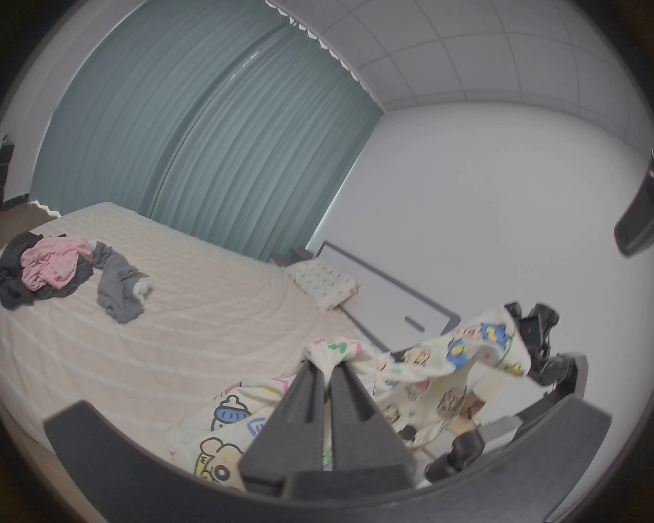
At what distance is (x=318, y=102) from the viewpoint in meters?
1.510

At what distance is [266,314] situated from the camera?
2.684ft

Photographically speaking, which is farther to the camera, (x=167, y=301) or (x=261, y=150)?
(x=261, y=150)

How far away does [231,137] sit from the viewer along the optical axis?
127.0 cm

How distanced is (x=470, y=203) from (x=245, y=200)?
189.4 cm

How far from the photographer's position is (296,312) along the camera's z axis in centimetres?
100.1

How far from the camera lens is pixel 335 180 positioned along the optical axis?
2.036 meters

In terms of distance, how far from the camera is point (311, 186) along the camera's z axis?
1.911 meters

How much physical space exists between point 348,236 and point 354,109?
1.630 meters

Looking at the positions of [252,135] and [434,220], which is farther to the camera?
[252,135]

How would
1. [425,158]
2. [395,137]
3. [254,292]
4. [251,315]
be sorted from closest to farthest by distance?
[251,315] < [254,292] < [425,158] < [395,137]

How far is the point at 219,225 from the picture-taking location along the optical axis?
1.534m

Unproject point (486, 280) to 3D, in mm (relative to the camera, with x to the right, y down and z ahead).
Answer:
(917, 109, 789)

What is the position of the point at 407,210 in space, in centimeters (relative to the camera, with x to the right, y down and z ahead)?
(66.5, -40.8, 132.3)

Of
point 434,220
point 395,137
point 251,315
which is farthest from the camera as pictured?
point 395,137

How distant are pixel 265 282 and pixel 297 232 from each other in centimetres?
100.8

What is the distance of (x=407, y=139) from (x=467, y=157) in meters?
0.731

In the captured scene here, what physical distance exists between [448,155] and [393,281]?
118.7cm

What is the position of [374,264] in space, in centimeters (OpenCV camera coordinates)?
(39.3, 3.0, 139.4)

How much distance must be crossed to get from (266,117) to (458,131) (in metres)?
1.799

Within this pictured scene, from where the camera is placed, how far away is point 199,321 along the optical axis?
20.52 inches

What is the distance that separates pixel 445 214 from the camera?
1.090 metres
